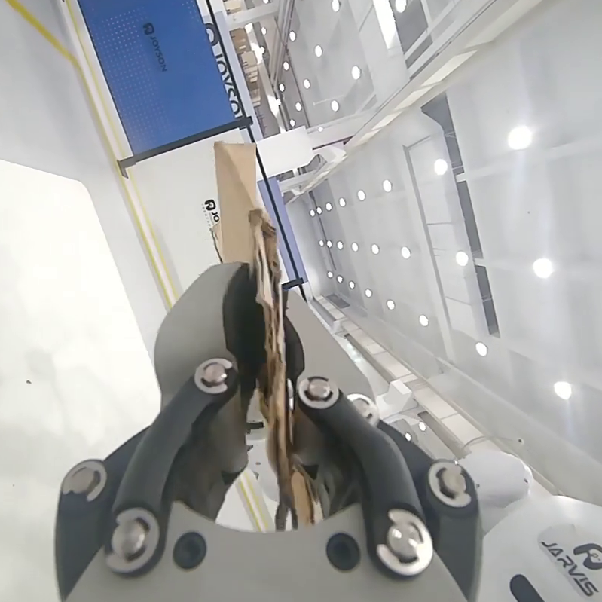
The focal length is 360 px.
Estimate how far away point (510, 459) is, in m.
0.574
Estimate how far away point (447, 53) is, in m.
4.176
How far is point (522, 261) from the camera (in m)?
4.475
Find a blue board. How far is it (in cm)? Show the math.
Position in the image: (139, 7)
Edges: (102, 67), (205, 31)
Size in the image = √((205 - 102)² + (67 - 31)²) = 109 px
True size ≈ 88.4 cm
Depth = focal length × true size / size in the image = 360 × 88.4 / 109 = 292.0 cm
